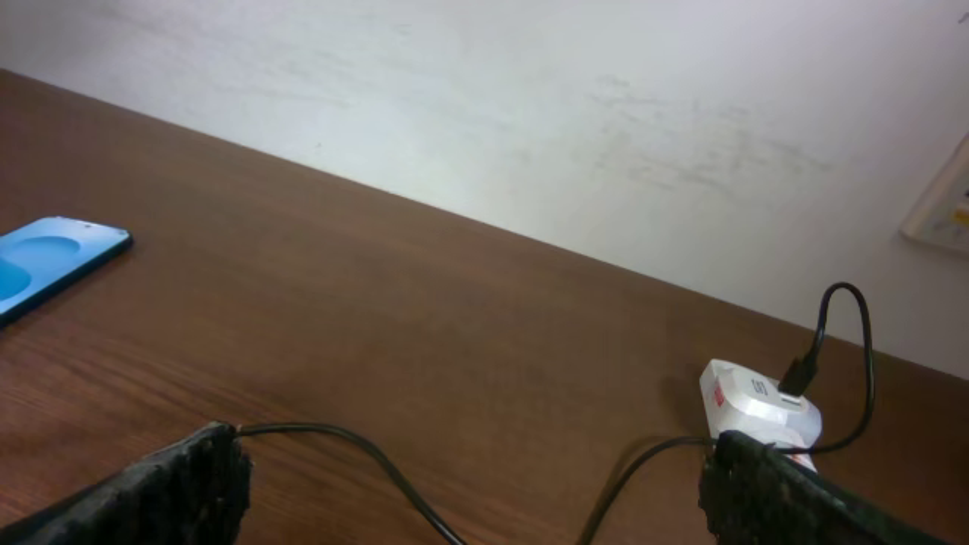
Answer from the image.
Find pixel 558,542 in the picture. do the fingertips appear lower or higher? higher
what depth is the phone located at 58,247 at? 14.9 inches
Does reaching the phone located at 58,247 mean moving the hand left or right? left
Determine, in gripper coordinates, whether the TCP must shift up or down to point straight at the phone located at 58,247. down
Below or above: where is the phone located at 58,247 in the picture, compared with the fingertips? above
